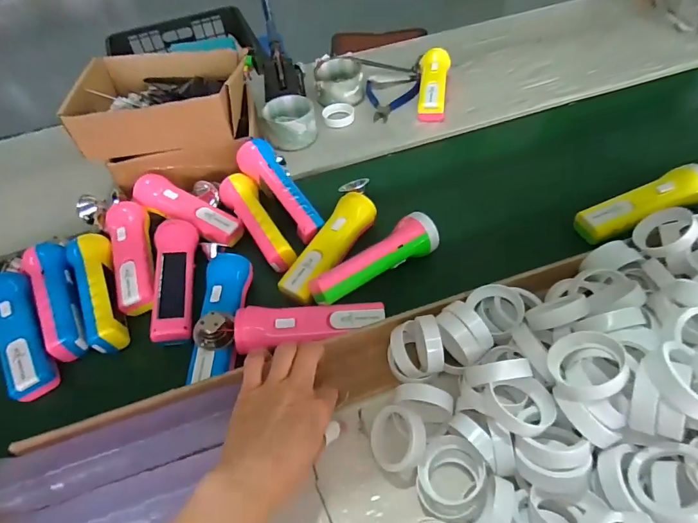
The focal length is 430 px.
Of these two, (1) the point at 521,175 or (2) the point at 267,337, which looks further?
(1) the point at 521,175

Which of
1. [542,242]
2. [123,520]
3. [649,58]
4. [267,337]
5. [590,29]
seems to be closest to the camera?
[123,520]

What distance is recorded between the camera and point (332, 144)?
0.701 m

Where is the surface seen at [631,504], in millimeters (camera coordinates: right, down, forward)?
(190, 164, 288)

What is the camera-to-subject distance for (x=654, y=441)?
0.312 m

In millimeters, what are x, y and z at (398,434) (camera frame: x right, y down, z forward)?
(44, 156, 385)

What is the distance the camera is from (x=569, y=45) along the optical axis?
33.31 inches

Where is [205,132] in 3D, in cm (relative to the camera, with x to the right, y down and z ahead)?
(-19.0, -17.2, 56.8)

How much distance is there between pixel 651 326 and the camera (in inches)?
13.96

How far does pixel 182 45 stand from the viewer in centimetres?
137.3

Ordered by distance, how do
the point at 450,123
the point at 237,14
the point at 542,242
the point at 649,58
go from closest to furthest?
the point at 542,242
the point at 450,123
the point at 649,58
the point at 237,14

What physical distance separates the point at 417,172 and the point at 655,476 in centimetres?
51.1

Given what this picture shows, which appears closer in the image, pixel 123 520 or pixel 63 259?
pixel 123 520

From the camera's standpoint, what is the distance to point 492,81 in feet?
2.565

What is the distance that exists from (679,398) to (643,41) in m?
0.820

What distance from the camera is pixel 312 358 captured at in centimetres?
37.3

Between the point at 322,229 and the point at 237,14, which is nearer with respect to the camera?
the point at 322,229

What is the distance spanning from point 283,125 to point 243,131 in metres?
0.071

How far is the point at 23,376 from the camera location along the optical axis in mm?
437

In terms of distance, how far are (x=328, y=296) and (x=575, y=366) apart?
23.5 centimetres

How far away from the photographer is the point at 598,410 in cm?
31.1

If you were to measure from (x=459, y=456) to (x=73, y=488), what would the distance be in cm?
33.0

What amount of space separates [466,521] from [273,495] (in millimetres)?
160
